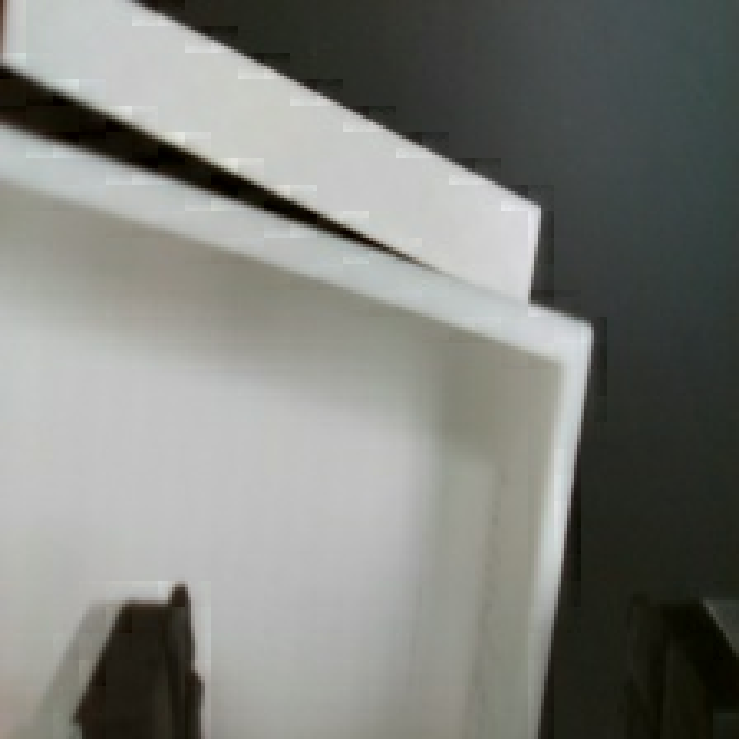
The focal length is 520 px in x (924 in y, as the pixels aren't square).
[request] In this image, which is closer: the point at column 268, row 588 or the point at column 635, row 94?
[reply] the point at column 268, row 588
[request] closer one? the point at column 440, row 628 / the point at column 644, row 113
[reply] the point at column 440, row 628
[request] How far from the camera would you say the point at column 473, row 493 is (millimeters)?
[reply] 112 mm
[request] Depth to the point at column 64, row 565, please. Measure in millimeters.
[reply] 115 mm
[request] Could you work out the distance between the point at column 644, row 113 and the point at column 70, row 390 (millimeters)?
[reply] 207 mm
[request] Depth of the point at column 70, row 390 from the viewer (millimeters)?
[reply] 112 mm
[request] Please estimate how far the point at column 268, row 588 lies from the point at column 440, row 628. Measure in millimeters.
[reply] 39 mm
